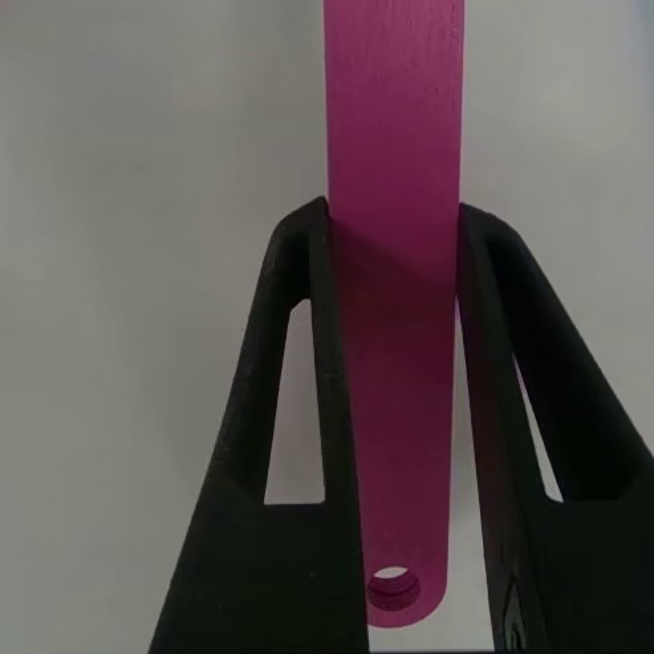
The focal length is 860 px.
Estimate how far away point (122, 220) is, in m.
0.16
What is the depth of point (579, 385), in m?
0.10
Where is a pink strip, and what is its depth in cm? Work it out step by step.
Pixel: (393, 61)
Edges: (329, 212), (458, 212)
Span in pixels = 458 - 329 = 129 px
True span ≈ 1.8 cm
Distance from the camera = focal length * true span / span in pixels = 860 * 1.8 / 129 = 12.0 cm
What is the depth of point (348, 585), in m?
0.07
